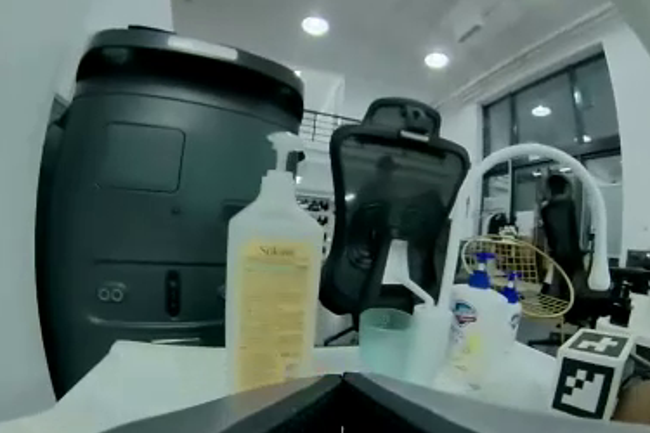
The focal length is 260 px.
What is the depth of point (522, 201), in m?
4.763
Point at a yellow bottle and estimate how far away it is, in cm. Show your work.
Position in the image: (273, 274)
Opposite edges: (228, 260), (321, 264)
Apparent size = sqrt((321 - 228)**2 + (264 - 260)**2) = 93 px
Real size ~ 9.2 cm
Distance = focal length * real size / apparent size = 260 * 9.2 / 93 = 25.7 cm
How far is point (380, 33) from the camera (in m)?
4.335
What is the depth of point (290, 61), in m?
5.107
